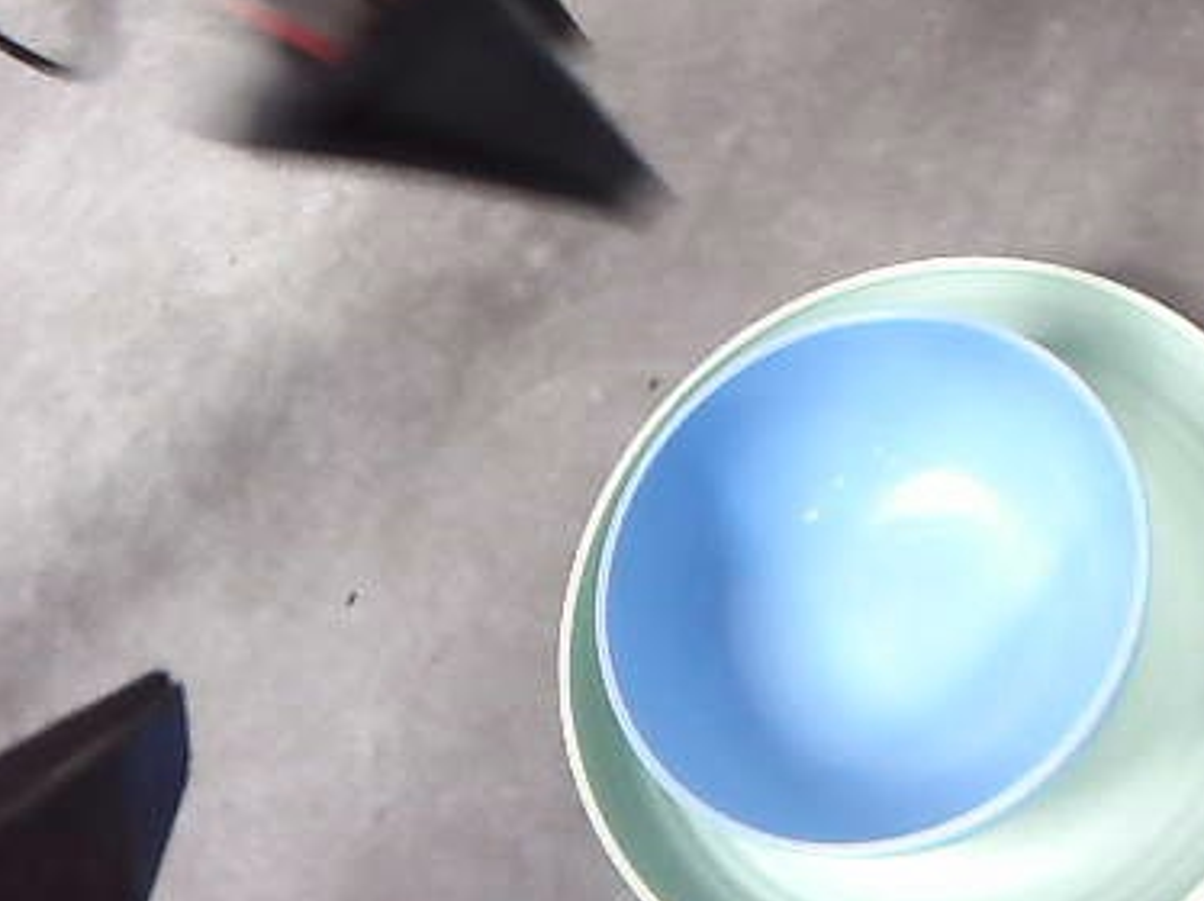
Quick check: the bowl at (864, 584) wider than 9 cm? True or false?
True.

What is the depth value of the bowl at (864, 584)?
In camera coordinates, the bowl at (864, 584) has a depth of 39.3 cm.

